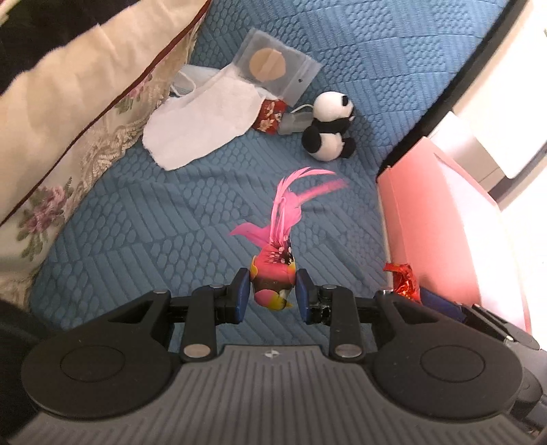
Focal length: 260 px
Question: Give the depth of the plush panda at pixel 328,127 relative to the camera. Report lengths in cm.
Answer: 33.4 centimeters

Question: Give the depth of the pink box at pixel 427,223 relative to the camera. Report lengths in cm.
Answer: 29.0 centimeters

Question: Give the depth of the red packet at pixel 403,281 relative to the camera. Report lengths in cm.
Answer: 18.1 centimeters

